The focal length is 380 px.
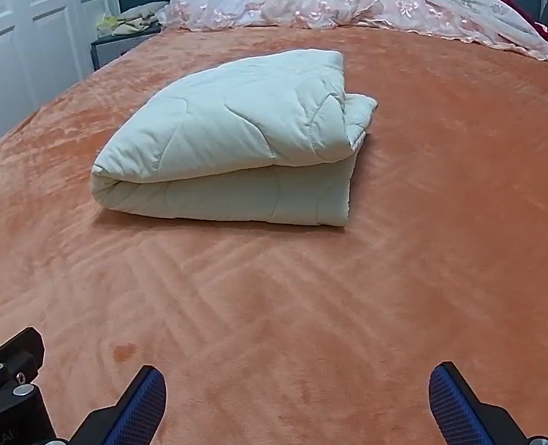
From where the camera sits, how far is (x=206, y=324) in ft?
0.89

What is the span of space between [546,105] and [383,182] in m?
0.60

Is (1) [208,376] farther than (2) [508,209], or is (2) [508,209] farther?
(2) [508,209]

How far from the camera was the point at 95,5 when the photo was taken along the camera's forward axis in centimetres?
169.6

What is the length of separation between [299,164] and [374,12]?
4.090ft

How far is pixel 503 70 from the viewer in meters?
0.89

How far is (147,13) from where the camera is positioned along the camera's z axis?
163.3cm

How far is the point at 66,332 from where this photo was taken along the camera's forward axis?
0.27 m

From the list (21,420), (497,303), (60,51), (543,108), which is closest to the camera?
(21,420)

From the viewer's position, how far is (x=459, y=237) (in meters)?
0.33

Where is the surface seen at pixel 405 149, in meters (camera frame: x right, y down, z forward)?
(0.169, -0.098, 0.469)

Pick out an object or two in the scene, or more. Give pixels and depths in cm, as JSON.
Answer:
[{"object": "crumpled pink embroidered cover", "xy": [345, 6], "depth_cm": 124.0}]

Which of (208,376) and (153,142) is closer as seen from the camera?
(208,376)

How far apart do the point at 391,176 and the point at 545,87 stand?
2.584 feet

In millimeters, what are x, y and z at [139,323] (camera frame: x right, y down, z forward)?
(-104, 75, 273)

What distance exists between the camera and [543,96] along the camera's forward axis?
0.73 meters

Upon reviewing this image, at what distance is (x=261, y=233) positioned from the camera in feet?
1.15

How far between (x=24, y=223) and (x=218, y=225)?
25.4 centimetres
